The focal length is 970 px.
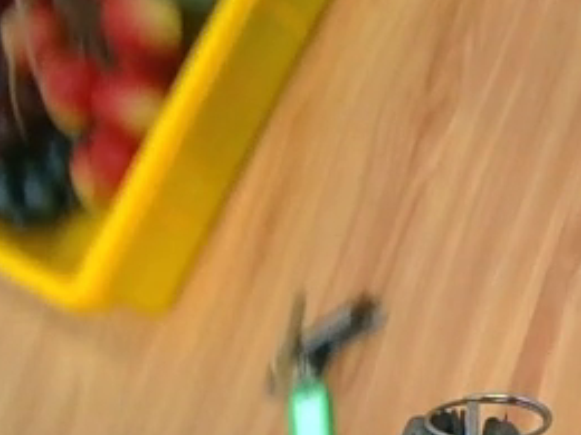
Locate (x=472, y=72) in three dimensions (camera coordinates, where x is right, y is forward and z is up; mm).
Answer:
(88, 469, 70)

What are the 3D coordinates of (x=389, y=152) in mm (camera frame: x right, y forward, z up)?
(50, 482, 32)

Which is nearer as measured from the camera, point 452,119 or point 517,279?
point 517,279

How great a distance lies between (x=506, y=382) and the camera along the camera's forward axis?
1.263 feet

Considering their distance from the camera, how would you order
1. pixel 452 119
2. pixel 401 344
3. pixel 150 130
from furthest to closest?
1. pixel 150 130
2. pixel 452 119
3. pixel 401 344

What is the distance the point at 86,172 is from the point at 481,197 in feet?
0.783

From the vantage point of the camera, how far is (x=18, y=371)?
1.969ft

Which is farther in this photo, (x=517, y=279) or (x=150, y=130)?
(x=150, y=130)

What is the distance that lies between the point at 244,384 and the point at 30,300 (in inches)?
7.83

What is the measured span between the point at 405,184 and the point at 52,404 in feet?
0.804

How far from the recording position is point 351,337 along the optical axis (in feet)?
1.457

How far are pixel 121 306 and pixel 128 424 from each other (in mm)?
71

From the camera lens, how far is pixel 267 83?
21.27 inches

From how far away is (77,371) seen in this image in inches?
22.26

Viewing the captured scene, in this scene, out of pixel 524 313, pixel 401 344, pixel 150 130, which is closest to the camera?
pixel 524 313

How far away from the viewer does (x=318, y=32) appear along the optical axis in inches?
21.86

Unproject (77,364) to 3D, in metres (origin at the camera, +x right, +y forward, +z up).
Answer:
(-0.117, 0.568, -0.084)

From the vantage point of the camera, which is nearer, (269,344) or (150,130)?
(269,344)

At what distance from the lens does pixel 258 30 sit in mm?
523

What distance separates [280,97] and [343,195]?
0.087 m

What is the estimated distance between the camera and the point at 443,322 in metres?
0.418

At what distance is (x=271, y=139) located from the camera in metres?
0.542

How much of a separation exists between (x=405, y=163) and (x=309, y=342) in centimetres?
9.9
